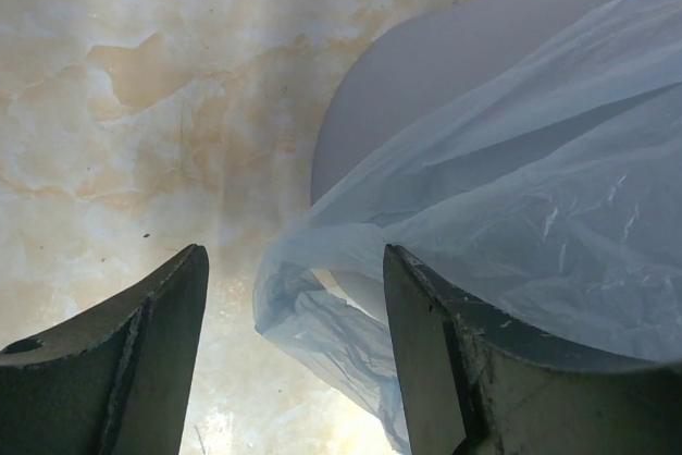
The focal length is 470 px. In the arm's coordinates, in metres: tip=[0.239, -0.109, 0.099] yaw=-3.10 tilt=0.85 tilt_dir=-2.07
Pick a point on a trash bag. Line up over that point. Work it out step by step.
Trash bag: pixel (560, 188)
Where the gripper would land: (204, 208)
Error right in the image ~ 0.061 m
Error up in the image ~ 0.022 m
Image right, in the arm's axes = (cos(yaw), sin(yaw)) = (cos(-3.10), sin(-3.10)) = (-0.999, -0.042)
Image up, in the arm's axes = (-sin(yaw), cos(yaw)) = (0.042, -0.999)
Move = error right * image right + error up * image up = 0.061 * (-0.999, -0.042) + 0.022 * (0.042, -0.999) = (-0.060, -0.025) m
New position = tip + move = (0.239, -0.109) + (-0.060, -0.025) = (0.179, -0.134) m
Distance to move = sqrt((-0.060)**2 + (-0.025)**2) = 0.065 m
Lined up to begin with (within 0.02 m)? 0.065 >= 0.02, so no
